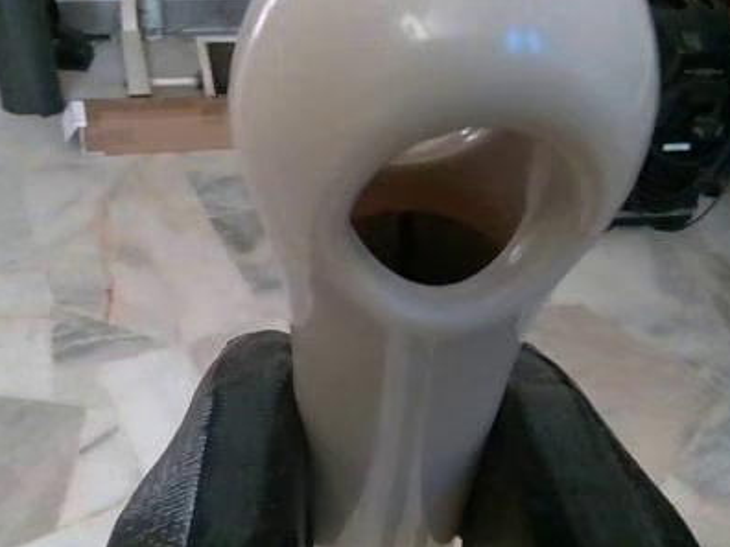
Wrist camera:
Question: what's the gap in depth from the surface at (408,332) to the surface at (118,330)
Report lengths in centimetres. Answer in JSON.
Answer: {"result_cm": 108.6}

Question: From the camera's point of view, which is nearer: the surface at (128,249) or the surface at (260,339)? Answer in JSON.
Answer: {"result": "surface at (260,339)"}

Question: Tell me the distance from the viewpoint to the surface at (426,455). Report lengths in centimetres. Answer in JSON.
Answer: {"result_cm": 7.3}

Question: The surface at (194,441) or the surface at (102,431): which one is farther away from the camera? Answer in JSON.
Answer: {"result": "surface at (102,431)"}

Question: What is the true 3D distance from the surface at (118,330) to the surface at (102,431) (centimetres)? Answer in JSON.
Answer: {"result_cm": 19.8}

